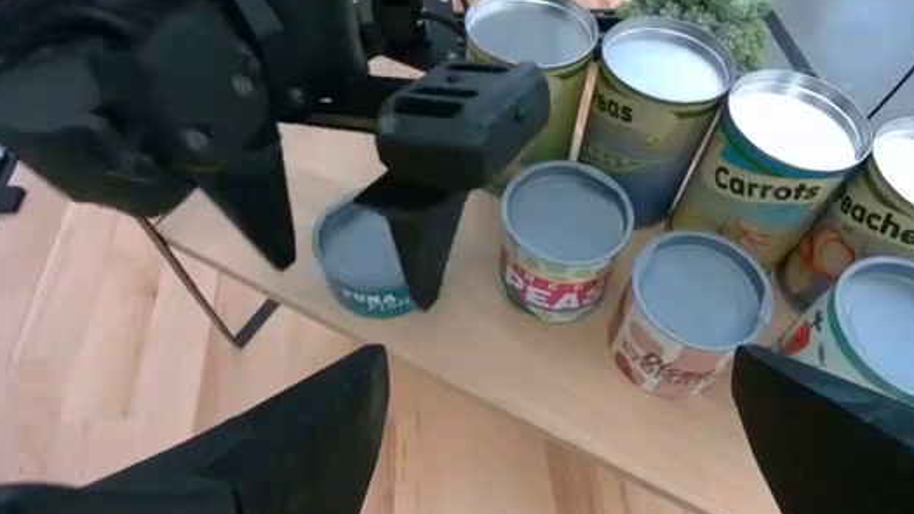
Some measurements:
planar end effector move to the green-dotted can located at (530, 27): Left by 0 centimeters, up by 7 centimeters.
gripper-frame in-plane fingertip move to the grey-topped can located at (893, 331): Right by 14 centimeters, down by 5 centimeters.
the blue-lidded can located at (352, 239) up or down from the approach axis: Down.
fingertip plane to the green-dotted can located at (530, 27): 21 centimeters.
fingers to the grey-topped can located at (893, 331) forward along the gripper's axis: 11 centimeters.
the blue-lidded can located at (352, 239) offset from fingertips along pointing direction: 17 centimeters.
